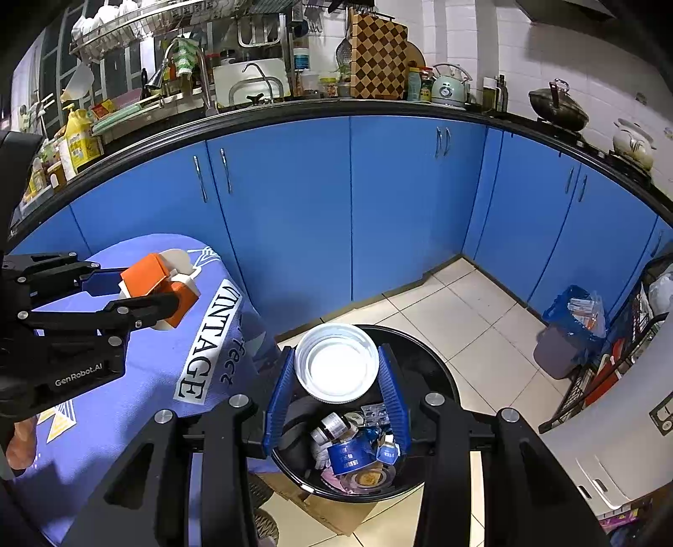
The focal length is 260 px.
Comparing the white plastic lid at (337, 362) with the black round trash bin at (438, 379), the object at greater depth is the black round trash bin.
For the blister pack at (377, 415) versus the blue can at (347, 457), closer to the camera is the blue can.
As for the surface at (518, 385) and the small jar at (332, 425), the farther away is the surface at (518, 385).
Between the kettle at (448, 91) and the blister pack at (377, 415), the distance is 137.1 cm.
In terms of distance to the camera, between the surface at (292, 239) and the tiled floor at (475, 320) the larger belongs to the tiled floor at (475, 320).
